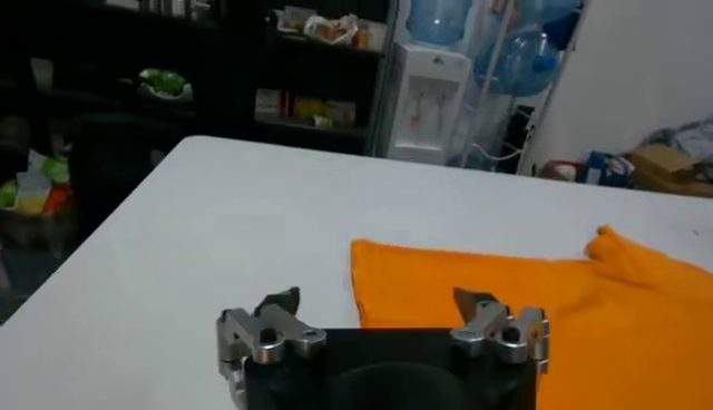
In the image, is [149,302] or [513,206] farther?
[513,206]

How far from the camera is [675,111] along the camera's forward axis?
219.9 cm

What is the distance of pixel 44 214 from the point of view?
130.0 cm

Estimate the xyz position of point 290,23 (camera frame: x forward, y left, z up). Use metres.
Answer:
(1.610, 0.308, 0.815)

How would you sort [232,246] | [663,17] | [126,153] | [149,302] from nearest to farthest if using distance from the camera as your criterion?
[149,302] < [232,246] < [126,153] < [663,17]

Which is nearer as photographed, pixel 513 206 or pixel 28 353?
pixel 28 353

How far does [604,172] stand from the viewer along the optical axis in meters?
2.121

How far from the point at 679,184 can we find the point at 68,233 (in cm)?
293.2

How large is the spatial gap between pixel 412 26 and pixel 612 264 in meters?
1.450

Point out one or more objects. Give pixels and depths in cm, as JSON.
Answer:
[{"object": "shirt", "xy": [602, 323], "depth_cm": 36.7}]

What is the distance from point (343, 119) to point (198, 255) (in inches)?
62.55

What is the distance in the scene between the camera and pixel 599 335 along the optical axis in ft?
1.150

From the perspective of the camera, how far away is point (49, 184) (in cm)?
138.8

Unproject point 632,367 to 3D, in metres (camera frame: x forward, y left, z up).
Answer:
(0.322, -0.243, -0.141)

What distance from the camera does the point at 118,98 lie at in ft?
4.699

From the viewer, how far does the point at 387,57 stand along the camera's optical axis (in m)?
1.655

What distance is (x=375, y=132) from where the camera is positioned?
5.996 feet

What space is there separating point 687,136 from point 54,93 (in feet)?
10.891
